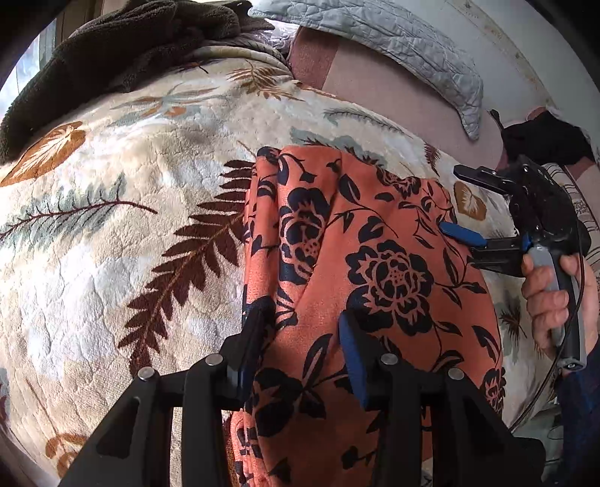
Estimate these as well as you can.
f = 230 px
Q1. If you stretched a string from the surface at (334, 336) straight to the surface at (464, 287), how long would it be? Give it in meters. Reply in plain English.
A1. That's roughly 0.137 meters.

Q2. Of the two, the surface at (184, 162) and the surface at (234, 363), which is closest to the camera? Reply in plain English.
A2. The nearer one is the surface at (234, 363).

Q3. So how far away from us is the surface at (369, 287) in this picture? Give it in meters. Reply in plain English.
A3. It's about 0.127 meters away.

Q4. What depth would a depth sensor at the camera report for the surface at (464, 287)? Give it in meters. Reply in plain English.
A4. Somewhere near 0.161 meters.

Q5. what is distance of the surface at (334, 336) to the camera
Give it in meters. Reply in plain English.
A5. Roughly 0.108 meters from the viewpoint.

Q6. How far is the surface at (225, 301) from me, looking through this camera? Give it in meters. Reply in plain English.
A6. It's 0.141 meters away.

Q7. In this picture, how far from the camera is the surface at (131, 217)? Give it in meters. Reply in plain English.
A7. 0.133 meters, roughly.

